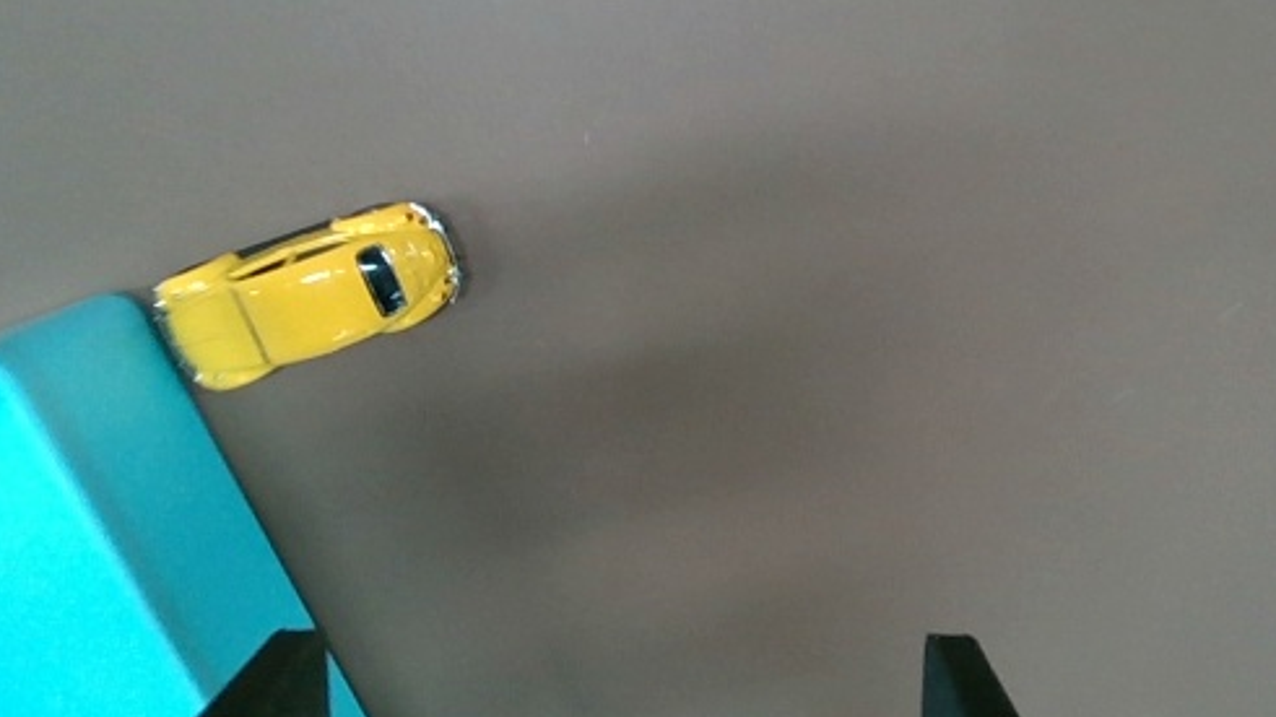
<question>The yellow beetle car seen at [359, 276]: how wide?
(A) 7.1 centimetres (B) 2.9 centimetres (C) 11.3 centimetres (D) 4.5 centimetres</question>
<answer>(D)</answer>
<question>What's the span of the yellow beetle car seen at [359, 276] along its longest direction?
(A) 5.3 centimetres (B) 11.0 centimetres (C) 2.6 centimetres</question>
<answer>(B)</answer>
